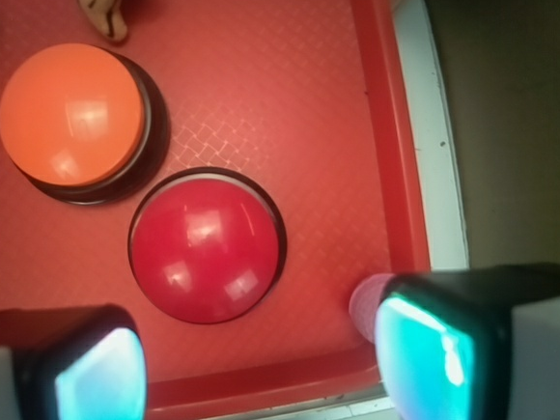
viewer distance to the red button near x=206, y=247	152 mm.
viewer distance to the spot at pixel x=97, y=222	180 mm.
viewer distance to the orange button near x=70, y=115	148 mm.
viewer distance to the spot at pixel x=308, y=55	200 mm.
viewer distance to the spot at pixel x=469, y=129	203 mm.
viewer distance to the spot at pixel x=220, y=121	190 mm.
